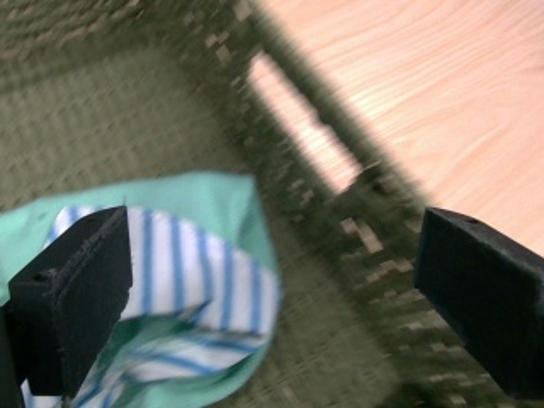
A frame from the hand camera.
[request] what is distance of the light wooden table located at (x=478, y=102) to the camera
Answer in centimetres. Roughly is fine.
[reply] The depth is 33 cm.
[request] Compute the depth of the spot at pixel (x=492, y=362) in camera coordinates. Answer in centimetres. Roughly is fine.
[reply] 8 cm.
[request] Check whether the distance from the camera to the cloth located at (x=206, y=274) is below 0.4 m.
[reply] Yes
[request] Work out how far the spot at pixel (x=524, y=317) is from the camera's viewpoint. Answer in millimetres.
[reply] 69 mm.
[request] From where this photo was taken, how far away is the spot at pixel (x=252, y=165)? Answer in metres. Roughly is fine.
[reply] The spot at pixel (x=252, y=165) sits about 0.25 m away.
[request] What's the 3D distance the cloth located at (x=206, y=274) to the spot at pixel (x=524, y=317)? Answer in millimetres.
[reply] About 141 mm.
